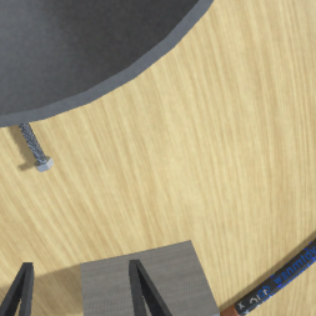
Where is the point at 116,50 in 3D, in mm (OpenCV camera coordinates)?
(-9, -26, 82)

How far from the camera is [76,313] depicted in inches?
6.85

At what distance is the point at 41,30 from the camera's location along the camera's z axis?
9.0 cm

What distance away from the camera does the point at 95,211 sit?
144mm

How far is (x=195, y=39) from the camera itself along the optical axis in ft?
0.390

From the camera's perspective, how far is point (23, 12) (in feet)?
0.301

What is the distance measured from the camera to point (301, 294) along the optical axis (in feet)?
0.705

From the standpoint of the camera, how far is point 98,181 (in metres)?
0.137

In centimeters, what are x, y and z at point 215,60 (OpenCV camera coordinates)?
(2.2, -3.4, 12.4)

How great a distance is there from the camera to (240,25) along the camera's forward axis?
0.120m

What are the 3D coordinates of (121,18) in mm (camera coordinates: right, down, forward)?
(-8, -36, 86)

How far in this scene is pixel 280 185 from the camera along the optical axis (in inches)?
6.33
